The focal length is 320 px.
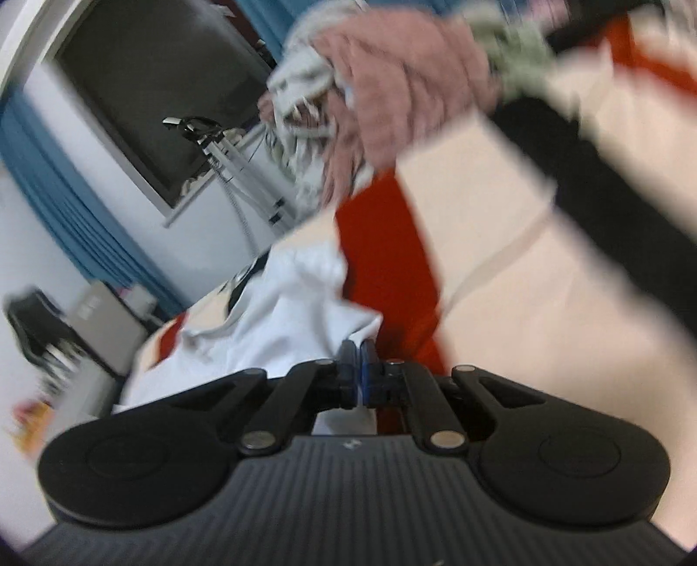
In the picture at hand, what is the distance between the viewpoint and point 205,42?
1216 millimetres

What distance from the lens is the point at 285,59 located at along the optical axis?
0.986 meters

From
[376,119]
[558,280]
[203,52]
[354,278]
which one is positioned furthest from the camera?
[203,52]

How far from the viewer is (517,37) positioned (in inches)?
28.86

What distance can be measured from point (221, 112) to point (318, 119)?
84.9cm

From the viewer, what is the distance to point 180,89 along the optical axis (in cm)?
132.9

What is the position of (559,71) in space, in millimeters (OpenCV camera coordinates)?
(260, -253, 290)

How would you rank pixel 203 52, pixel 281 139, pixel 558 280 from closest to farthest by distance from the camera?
pixel 558 280, pixel 281 139, pixel 203 52

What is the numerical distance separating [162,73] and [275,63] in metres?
0.637

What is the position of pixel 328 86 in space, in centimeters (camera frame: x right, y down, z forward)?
(-7.9, -55.9, 86.6)

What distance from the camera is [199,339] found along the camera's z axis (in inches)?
15.02

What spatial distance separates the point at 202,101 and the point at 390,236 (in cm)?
159.6

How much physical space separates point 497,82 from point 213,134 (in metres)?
1.047

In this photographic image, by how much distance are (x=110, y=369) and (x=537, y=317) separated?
1441mm

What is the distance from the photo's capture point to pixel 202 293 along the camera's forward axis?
5.942 feet

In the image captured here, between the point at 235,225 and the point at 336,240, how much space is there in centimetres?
140.7

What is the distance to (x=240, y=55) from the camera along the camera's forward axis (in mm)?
1284

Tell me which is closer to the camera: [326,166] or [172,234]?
[326,166]

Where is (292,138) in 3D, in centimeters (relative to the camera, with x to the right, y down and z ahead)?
(-20.3, -43.2, 98.4)

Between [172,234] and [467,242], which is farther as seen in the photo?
[172,234]

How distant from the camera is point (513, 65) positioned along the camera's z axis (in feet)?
2.497

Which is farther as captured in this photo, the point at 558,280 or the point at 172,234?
the point at 172,234

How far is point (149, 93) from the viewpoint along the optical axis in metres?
1.303
